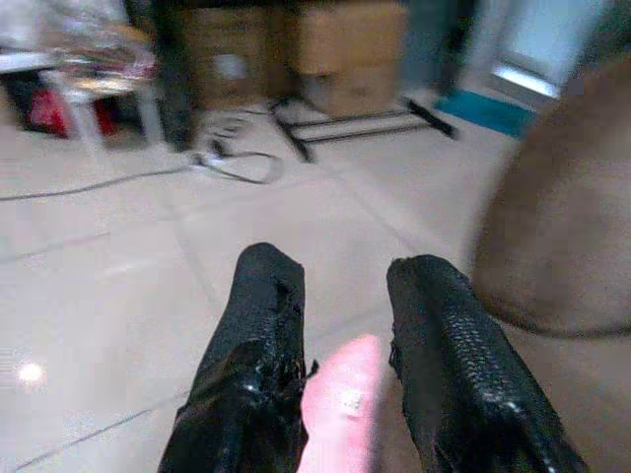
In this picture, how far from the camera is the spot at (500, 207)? 43.8 centimeters
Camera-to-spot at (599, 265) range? 40.9 centimeters
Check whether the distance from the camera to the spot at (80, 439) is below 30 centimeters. nope
